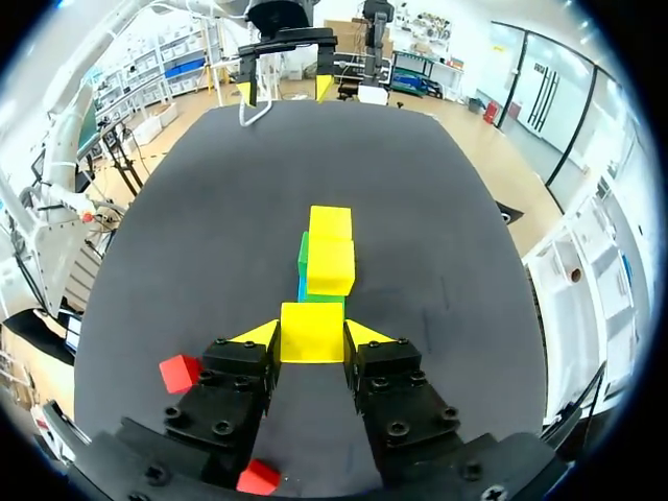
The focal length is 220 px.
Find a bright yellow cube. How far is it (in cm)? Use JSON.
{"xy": [330, 221], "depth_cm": 15.7}
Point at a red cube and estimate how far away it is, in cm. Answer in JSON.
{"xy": [180, 371], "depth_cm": 13.8}
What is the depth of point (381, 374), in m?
0.070
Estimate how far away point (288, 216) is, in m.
0.274
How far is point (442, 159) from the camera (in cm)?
37.4
